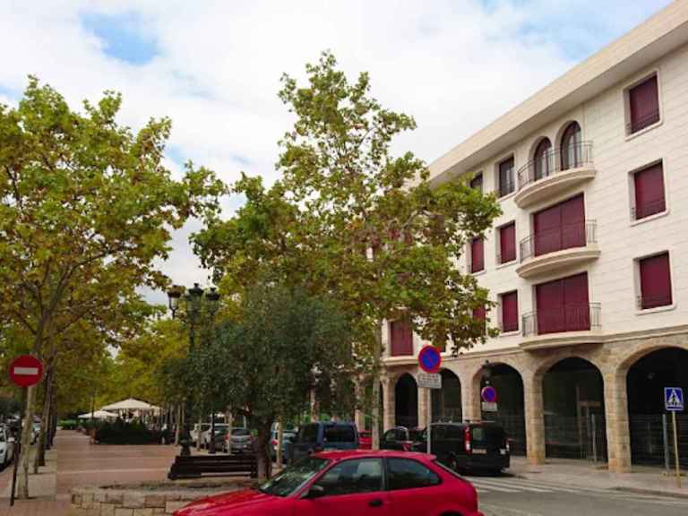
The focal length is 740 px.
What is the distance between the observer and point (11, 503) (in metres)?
13.9

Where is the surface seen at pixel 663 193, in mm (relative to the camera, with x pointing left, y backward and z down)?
(-10176, -23469, -2069)

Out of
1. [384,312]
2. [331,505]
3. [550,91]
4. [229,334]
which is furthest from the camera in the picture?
[550,91]

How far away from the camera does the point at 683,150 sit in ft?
74.2

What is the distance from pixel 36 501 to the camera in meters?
14.7

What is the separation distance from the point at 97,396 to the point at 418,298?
219 feet

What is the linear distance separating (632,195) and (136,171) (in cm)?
1662

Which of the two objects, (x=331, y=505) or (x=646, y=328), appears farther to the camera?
(x=646, y=328)

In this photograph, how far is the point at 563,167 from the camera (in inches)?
1105

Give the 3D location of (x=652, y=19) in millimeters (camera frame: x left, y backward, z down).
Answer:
(-9676, -23094, -7485)

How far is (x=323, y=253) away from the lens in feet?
61.8

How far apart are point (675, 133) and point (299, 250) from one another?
41.2 feet

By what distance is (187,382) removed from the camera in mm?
13430

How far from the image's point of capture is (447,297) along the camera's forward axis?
19656 millimetres

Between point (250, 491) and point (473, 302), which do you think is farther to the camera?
point (473, 302)

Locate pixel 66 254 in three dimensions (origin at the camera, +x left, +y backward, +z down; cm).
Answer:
(586, -1557, -7)

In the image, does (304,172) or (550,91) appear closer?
(304,172)

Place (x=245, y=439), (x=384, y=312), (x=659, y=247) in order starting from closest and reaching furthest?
(x=384, y=312), (x=659, y=247), (x=245, y=439)

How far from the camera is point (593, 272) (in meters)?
25.9

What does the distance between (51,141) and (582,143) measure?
1866 cm

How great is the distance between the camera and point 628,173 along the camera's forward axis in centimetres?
2475

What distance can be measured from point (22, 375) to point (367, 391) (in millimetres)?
6374

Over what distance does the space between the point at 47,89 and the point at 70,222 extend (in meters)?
3.46
